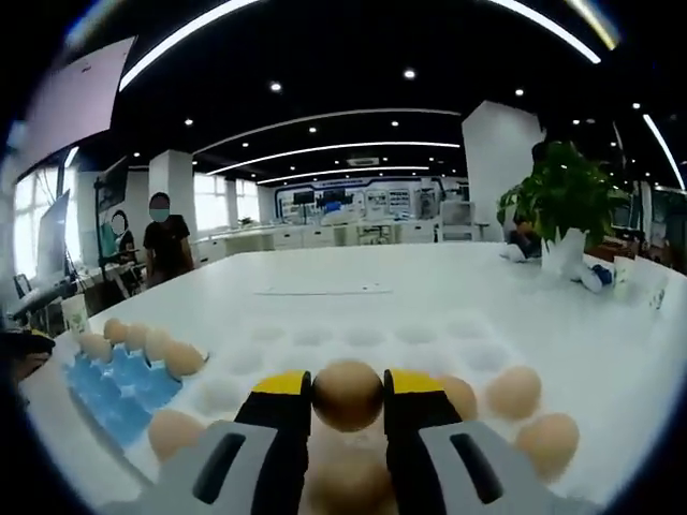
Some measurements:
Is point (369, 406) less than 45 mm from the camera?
Nope
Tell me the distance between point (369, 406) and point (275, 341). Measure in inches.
6.1 in
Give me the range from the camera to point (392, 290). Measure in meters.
0.436 m
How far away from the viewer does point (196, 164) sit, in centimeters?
427.8 cm
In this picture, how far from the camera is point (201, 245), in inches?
114.2 in
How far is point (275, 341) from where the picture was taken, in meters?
0.216 m
